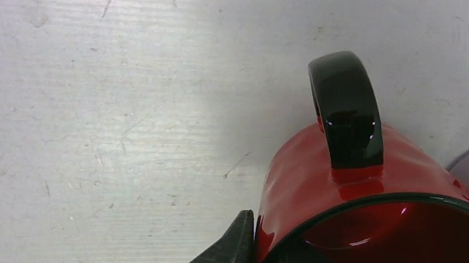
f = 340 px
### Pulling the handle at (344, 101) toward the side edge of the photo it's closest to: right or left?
right

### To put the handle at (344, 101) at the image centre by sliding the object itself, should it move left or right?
left

